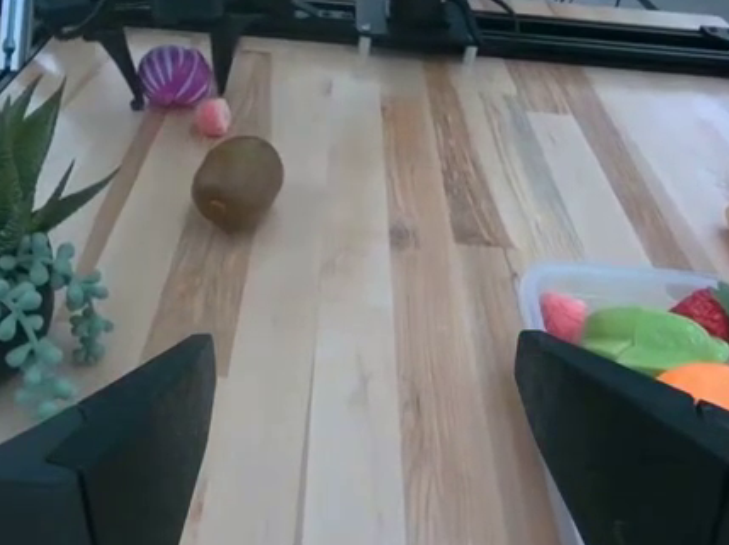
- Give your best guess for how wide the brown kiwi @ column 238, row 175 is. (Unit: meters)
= 0.048
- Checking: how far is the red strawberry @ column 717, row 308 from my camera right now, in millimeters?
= 259
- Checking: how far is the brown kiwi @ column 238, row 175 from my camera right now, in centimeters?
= 33.4
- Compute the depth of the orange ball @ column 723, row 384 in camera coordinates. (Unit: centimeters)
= 20.2
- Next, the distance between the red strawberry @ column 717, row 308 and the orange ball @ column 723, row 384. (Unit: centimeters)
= 7.3
